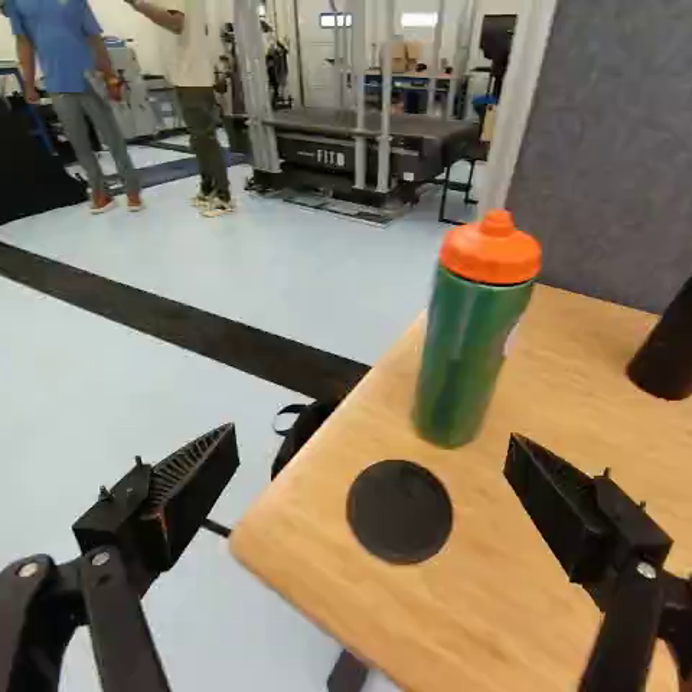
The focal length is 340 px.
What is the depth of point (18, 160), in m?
2.494
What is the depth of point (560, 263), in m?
0.600
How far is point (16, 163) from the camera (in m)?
2.493
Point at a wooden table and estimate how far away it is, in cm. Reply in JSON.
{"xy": [587, 418], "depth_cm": 38.0}
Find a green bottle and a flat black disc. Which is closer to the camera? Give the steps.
Green bottle: at (462, 335), depth ≈ 25.4 cm
Flat black disc: at (398, 511), depth ≈ 29.0 cm
Comparison: 25.4 < 29.0
Answer: green bottle
